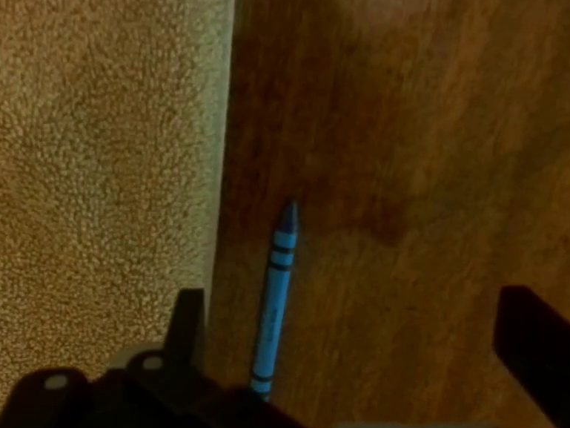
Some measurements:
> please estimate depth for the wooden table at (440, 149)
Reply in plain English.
Looking through the camera, the wooden table at (440, 149) is about 19.4 cm away.
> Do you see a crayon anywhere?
yes
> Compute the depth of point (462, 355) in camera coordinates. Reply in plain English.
The range from the camera to point (462, 355) is 21.7 cm.
